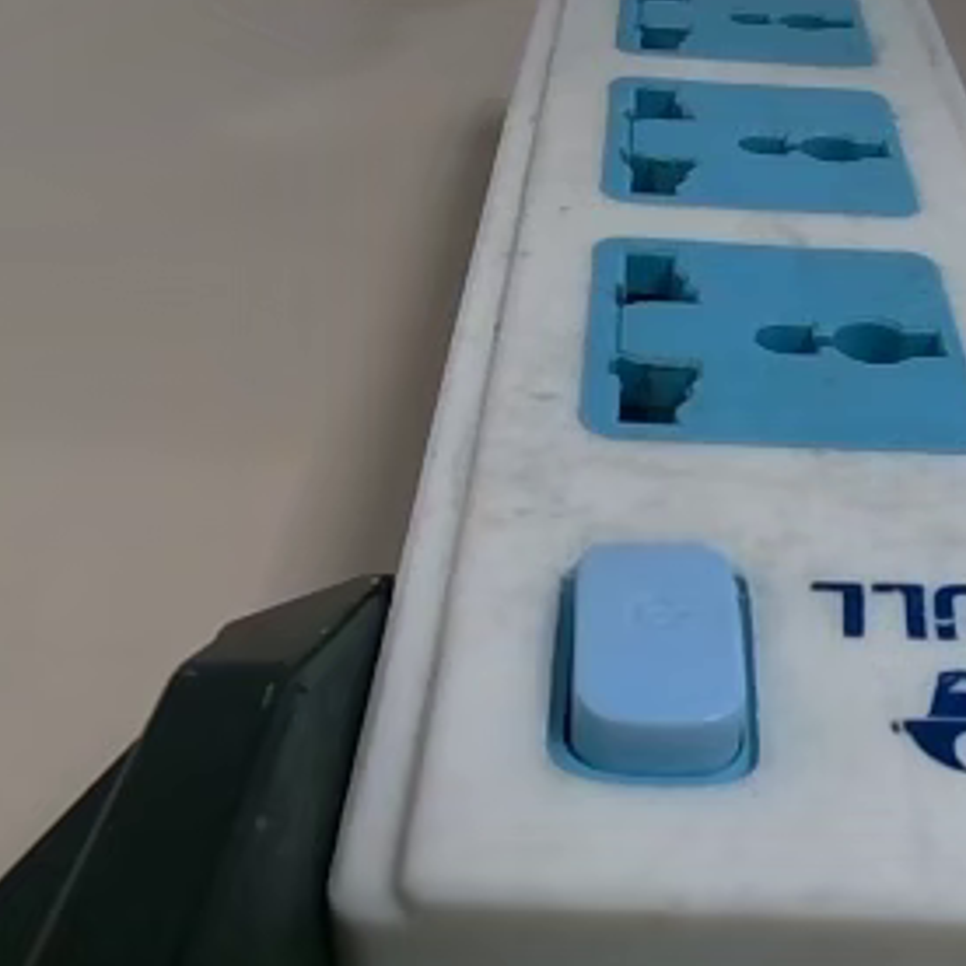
- If you read the photo like a line of Hebrew text, does the blue switch come after or before the middle?
- before
- To set a sponge in the opposite half of the image from the blue switch, should the robot put it in the left or right half?
- left
